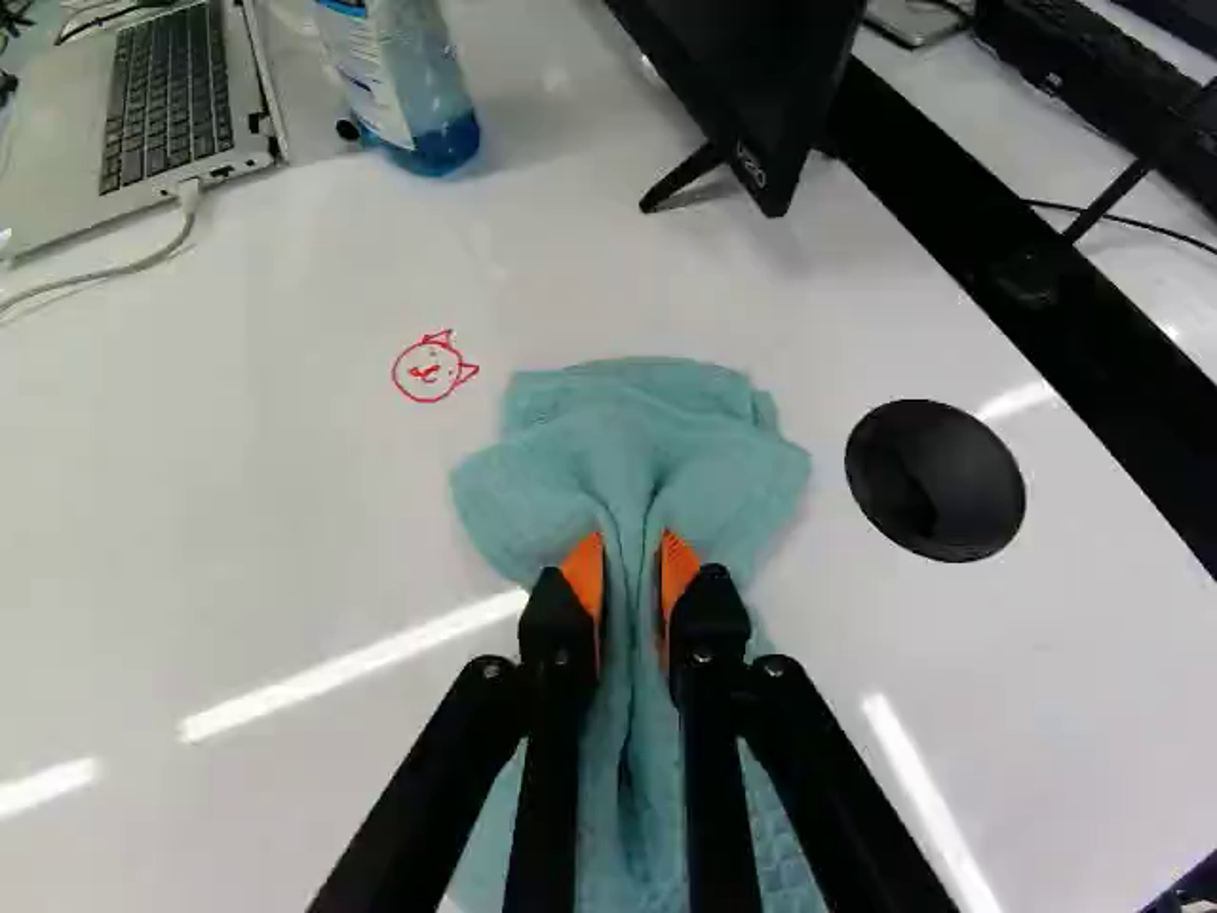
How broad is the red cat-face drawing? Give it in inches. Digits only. 1.6
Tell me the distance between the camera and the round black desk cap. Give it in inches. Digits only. 9.1
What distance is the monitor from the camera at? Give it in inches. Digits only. 8.8
